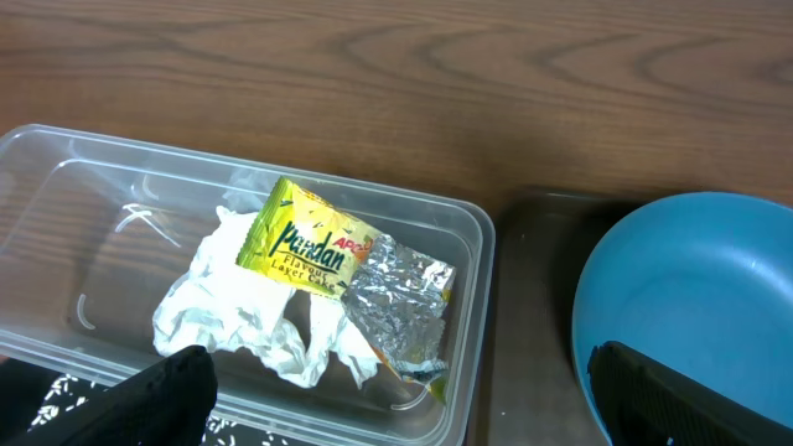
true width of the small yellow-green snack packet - 6.3 cm
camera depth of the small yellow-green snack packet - 24.1 cm
